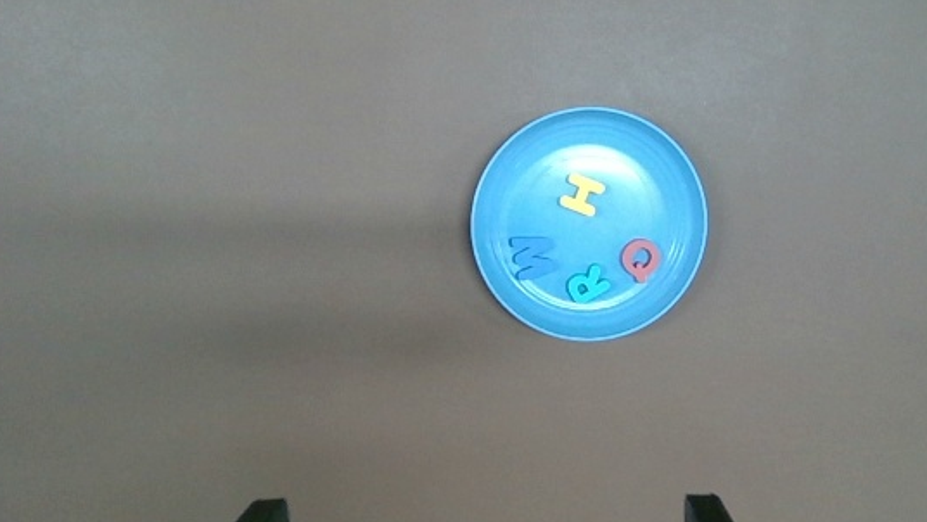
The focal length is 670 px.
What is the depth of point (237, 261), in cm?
58.3
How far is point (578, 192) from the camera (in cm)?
57.1
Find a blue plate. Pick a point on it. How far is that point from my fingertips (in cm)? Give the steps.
Where the fingertips would meet: pixel (488, 505), depth ≈ 16.4 cm
Blue plate: pixel (588, 208), depth ≈ 57.4 cm
Ahead = object depth − fingertip depth = 57.4 − 16.4 = 41.0 cm
Right of the fingertips ≈ 5.9 cm
Down from the fingertips ≈ -10.6 cm
Straight-line distance = √(ahead² + right² + down²) = √(41.0² + 5.9² + (-10.6)²) = 42.8 cm
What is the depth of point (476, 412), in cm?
61.1
